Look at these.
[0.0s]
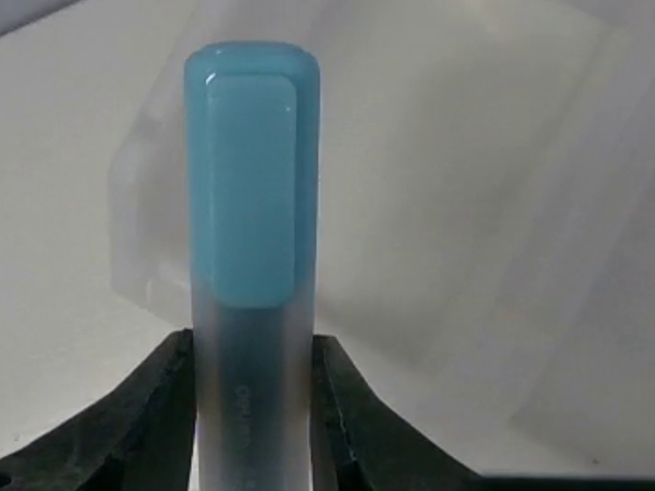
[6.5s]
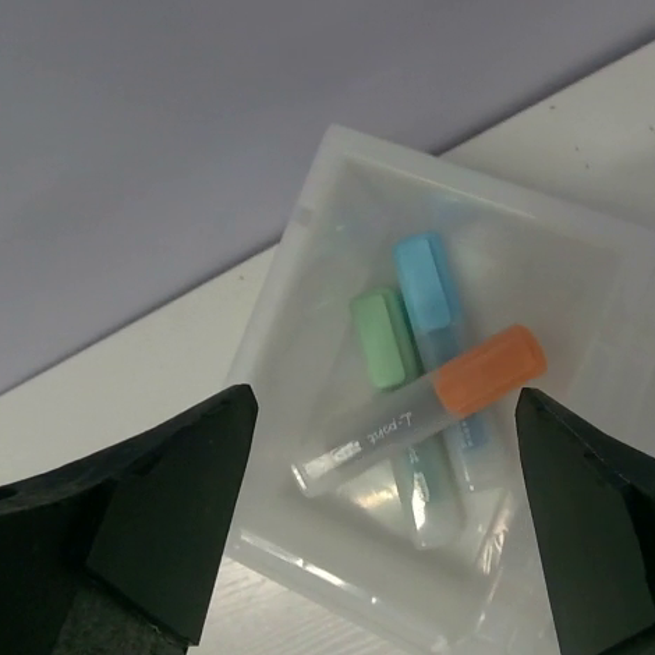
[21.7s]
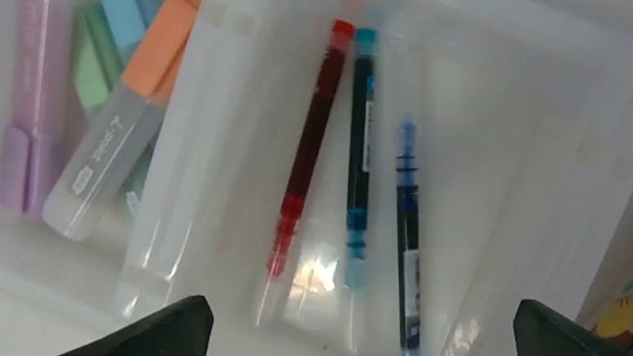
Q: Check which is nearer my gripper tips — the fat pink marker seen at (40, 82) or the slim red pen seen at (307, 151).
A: the slim red pen
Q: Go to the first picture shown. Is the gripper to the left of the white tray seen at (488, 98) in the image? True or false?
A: true
